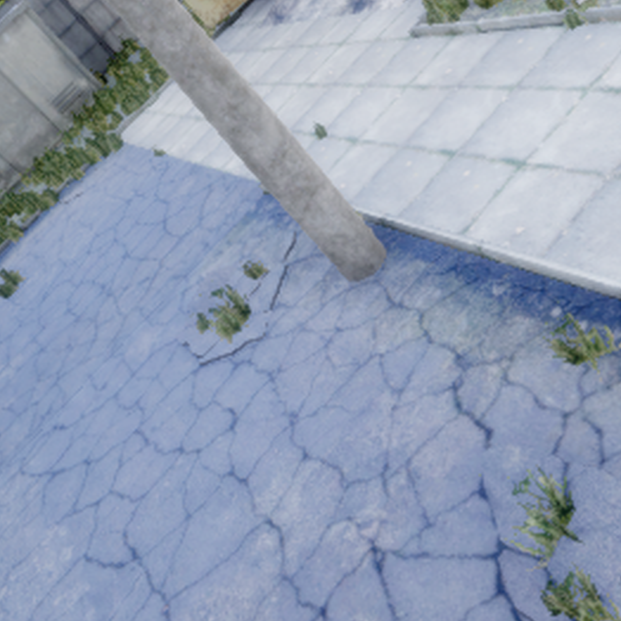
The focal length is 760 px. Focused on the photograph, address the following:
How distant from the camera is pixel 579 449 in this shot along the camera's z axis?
4.83m

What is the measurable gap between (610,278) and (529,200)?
1.54 m

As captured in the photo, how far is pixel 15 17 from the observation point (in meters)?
20.4

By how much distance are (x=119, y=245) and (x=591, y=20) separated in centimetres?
802

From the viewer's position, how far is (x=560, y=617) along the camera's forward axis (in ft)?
13.9

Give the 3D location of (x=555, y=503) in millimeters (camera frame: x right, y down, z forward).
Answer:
(1375, 1069, 4441)

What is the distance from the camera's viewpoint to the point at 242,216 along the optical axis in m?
10.3

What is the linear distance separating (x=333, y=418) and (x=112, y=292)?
6035mm

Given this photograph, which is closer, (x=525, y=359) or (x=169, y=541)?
(x=525, y=359)

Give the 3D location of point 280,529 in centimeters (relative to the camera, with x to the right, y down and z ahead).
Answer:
(-24, 166, 596)

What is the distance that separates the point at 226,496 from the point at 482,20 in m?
6.54

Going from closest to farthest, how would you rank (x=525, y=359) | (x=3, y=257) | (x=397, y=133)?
(x=525, y=359) → (x=397, y=133) → (x=3, y=257)

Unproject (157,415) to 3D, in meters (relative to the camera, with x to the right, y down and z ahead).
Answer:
(-1.66, 1.10, 8.21)

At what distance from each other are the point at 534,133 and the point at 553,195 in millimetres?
1054

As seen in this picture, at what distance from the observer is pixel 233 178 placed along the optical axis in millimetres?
11418

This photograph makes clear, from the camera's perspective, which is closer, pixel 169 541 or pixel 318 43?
pixel 169 541

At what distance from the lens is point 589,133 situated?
6791 millimetres

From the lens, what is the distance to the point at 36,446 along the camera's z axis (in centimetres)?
954

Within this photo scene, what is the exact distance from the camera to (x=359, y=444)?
6.04 metres

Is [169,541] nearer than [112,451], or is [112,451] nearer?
[169,541]

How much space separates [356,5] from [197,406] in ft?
28.0

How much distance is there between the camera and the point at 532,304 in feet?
19.2

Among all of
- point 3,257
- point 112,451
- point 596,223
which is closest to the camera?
point 596,223
